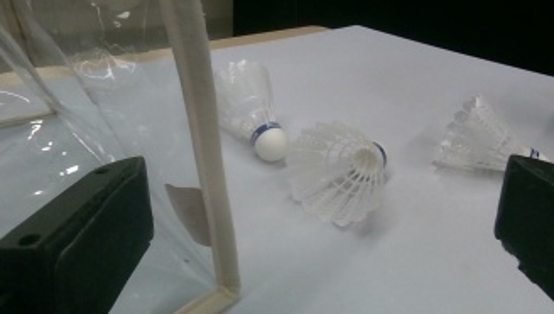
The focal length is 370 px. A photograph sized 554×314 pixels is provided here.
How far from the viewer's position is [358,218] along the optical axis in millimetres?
228

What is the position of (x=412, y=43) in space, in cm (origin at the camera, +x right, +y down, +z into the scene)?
(23.3, -19.5, 61.5)

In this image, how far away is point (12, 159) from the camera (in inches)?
10.19

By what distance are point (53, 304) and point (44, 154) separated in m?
0.25

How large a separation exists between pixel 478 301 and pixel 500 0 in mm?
830

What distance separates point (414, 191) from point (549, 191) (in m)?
0.19

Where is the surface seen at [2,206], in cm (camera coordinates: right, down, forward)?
(-16.3, 3.0, 22.1)

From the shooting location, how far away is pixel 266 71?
0.30 metres

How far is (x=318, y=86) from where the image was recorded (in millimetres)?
416

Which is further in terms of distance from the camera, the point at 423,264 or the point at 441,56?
the point at 441,56

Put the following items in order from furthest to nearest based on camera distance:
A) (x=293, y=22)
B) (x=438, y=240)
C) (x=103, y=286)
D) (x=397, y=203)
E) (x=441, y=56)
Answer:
(x=293, y=22)
(x=441, y=56)
(x=397, y=203)
(x=438, y=240)
(x=103, y=286)

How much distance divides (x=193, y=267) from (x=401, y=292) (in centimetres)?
10.6

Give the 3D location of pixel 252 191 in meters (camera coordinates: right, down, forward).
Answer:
(-0.016, 0.023, 0.247)

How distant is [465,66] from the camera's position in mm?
527

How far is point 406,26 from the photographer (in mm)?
997

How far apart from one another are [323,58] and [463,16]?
1.827ft

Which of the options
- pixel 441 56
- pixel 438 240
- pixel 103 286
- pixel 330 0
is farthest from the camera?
pixel 330 0

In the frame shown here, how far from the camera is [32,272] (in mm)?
53

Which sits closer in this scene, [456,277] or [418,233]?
[456,277]

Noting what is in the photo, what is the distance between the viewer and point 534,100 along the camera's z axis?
0.43 m

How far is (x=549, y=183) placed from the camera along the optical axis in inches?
2.96

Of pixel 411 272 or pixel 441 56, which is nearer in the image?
pixel 411 272

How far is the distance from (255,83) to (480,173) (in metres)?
0.19
